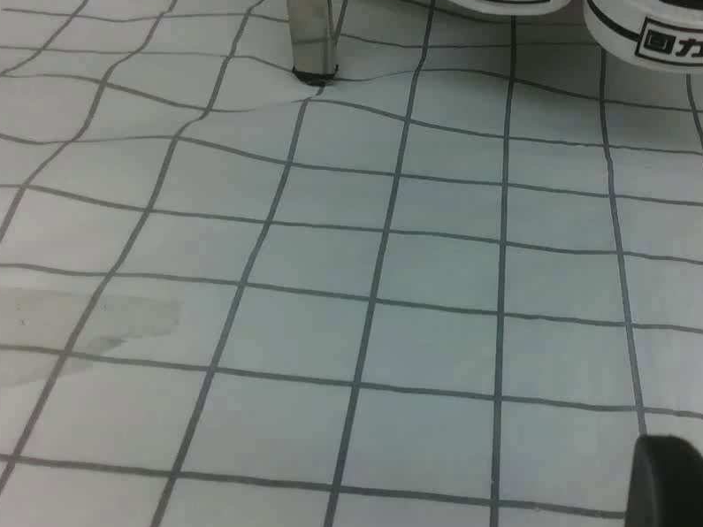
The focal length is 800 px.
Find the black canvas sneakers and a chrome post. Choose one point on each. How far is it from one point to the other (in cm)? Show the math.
Black canvas sneakers: at (675, 25), depth: about 32.4 cm
Chrome post: at (312, 25), depth: about 38.8 cm
Gap in the image plane: about 15.8 cm
Depth gap = 38.8 - 32.4 = 6.4 cm
Distance = sqrt(gap in the image plane^2 + depth gap^2) = sqrt(15.8^2 + 6.4^2) = 17.0 cm
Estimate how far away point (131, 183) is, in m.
0.34
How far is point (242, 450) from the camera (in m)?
0.24
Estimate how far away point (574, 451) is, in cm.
25.2
